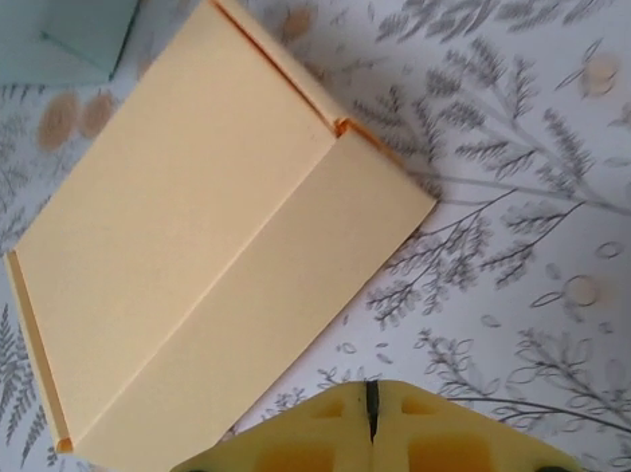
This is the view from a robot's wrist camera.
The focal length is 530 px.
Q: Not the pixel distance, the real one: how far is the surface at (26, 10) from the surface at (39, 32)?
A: 3.0 centimeters.
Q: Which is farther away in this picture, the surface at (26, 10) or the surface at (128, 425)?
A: The surface at (26, 10).
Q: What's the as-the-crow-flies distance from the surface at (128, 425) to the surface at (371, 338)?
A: 8.7 centimeters.
